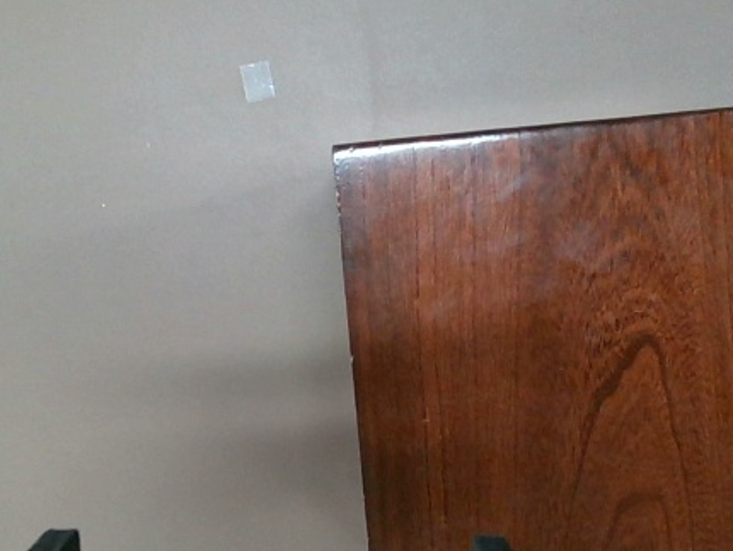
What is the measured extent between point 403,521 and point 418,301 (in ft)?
0.407

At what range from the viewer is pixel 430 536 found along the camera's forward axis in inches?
14.45

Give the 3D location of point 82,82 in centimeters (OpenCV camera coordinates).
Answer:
(-23.5, -16.0, 53.5)

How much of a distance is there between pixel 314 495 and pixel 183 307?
203 millimetres

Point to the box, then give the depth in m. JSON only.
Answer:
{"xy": [604, 396], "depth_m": 0.362}

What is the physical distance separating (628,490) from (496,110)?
315 mm

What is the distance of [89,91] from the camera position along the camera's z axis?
536mm

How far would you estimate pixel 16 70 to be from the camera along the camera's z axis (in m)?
0.532

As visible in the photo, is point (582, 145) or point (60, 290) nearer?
point (582, 145)

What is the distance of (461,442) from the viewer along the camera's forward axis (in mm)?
362

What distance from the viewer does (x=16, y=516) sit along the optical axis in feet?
1.881

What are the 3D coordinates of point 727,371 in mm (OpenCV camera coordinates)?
(192, 51, 363)

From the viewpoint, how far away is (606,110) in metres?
0.556

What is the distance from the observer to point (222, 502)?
57.9 cm

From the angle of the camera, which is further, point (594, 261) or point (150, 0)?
point (150, 0)

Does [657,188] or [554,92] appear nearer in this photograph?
[657,188]

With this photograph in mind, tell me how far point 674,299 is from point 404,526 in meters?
0.189

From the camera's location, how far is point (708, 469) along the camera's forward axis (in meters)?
0.369
